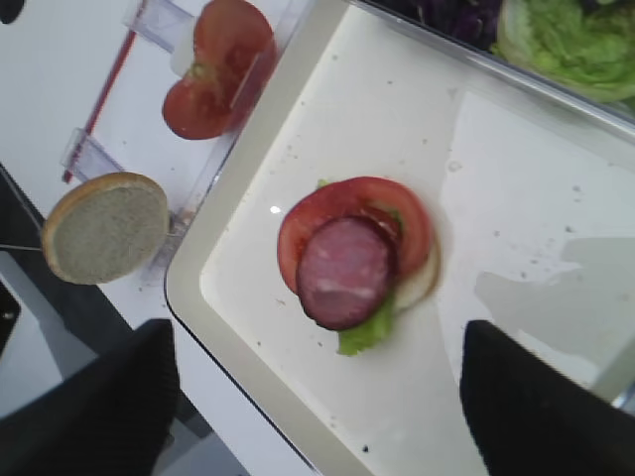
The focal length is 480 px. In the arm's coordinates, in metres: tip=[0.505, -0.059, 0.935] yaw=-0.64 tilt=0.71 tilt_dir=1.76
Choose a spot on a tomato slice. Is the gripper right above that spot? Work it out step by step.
Tomato slice: pixel (388, 204)
Going straight down, the gripper lands at: (482, 307)
Error right in the image: about -0.041 m
Error up in the image: about 0.053 m
Image right, in the arm's axes = (cos(yaw), sin(yaw)) = (cos(-0.64), sin(-0.64)) = (0.802, -0.597)
Image up, in the arm's axes = (-sin(yaw), cos(yaw)) = (0.597, 0.802)
Move = error right * image right + error up * image up = -0.041 * (0.802, -0.597) + 0.053 * (0.597, 0.802) = (-0.001, 0.067) m
Target = tip + move = (0.505, -0.059) + (-0.001, 0.067) = (0.504, 0.008) m
Length of the move = sqrt((-0.001)^2 + 0.067^2) = 0.067 m
Lined up (within 0.02 m)? 0.067 >= 0.02, so no
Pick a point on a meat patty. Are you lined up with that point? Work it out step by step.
Meat patty: pixel (344, 273)
Going straight down, the gripper lands at: (482, 307)
Error right in the image: about -0.057 m
Error up in the image: about 0.018 m
Image right, in the arm's axes = (cos(yaw), sin(yaw)) = (cos(-0.64), sin(-0.64)) = (0.802, -0.597)
Image up, in the arm's axes = (-sin(yaw), cos(yaw)) = (0.597, 0.802)
Move = error right * image right + error up * image up = -0.057 * (0.802, -0.597) + 0.018 * (0.597, 0.802) = (-0.035, 0.048) m
Target = tip + move = (0.505, -0.059) + (-0.035, 0.048) = (0.470, -0.011) m
Length of the move = sqrt((-0.035)^2 + 0.048^2) = 0.059 m
Lined up (within 0.02 m)? 0.059 >= 0.02, so no
